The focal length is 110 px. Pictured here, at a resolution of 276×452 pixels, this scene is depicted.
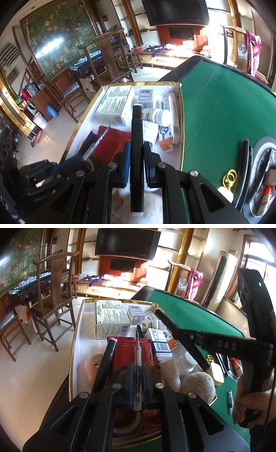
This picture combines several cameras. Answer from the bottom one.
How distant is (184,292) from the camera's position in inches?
41.50

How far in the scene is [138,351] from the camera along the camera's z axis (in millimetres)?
135

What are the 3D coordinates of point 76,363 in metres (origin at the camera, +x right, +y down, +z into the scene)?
(-0.098, 0.038, 0.152)

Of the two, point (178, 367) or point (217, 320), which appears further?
point (217, 320)

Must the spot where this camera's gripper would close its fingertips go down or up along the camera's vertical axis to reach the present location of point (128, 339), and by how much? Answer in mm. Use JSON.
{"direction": "up", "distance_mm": 37}

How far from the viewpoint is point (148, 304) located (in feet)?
1.045

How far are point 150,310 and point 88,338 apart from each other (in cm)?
21.0

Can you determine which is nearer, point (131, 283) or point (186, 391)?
point (186, 391)

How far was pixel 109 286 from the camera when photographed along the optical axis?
5.788ft

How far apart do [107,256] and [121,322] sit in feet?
7.726

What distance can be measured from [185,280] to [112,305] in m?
1.106

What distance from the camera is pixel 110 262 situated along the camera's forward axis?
177.7 centimetres

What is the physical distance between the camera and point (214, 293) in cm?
140.8

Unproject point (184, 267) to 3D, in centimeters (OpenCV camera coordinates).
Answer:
(50.6, -78.8, 85.7)

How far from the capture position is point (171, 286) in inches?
68.89

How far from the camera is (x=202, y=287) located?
164.4 cm

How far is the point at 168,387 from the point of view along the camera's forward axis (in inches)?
2.95

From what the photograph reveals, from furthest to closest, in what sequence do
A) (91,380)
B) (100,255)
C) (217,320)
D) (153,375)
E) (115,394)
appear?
(100,255) → (217,320) → (91,380) → (153,375) → (115,394)

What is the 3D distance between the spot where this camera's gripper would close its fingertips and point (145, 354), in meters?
0.049

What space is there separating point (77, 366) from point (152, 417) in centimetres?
14.2

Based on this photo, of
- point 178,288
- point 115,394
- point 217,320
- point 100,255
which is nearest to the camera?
point 115,394

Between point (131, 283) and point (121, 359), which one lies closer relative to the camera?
point (121, 359)

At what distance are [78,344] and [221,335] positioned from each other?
0.218 m

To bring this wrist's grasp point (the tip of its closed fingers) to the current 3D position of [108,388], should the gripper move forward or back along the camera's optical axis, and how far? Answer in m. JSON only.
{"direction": "back", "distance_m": 0.057}

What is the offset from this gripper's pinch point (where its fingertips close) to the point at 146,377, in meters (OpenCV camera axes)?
(0.009, -0.002, -0.038)

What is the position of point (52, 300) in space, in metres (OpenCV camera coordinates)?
(-0.771, -0.372, 0.695)

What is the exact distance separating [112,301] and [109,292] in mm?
1824
